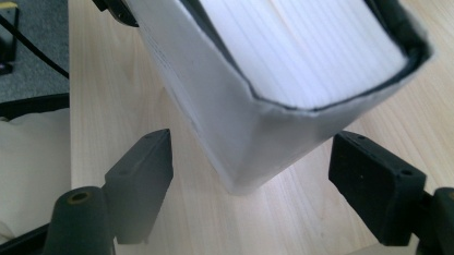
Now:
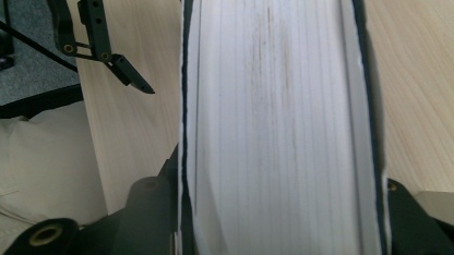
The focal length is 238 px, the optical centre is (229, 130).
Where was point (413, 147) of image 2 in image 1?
hidden
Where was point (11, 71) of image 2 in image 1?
[8, 78]
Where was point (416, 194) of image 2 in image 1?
hidden
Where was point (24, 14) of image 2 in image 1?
[33, 27]
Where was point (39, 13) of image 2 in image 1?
[48, 27]
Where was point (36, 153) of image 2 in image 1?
[9, 154]
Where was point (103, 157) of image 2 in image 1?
[77, 162]
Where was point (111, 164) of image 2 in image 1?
[85, 170]
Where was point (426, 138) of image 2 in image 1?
hidden
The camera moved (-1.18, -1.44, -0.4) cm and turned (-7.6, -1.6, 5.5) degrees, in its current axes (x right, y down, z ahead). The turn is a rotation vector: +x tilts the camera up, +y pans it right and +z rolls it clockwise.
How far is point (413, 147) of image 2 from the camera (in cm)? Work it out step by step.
In image 1: hidden, so can't triangulate
Estimated depth ≈ 25.1 cm
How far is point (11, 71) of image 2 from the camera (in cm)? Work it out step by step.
In image 1: (8, 78)
Lens distortion: small
Corrected for the turn = (8, 78) rotated by (7.6, 1.6, -5.5) degrees = (8, 67)
Shift in y = 67 − 71 = -4 px, too small to triangulate
Estimated depth ≈ 102.0 cm
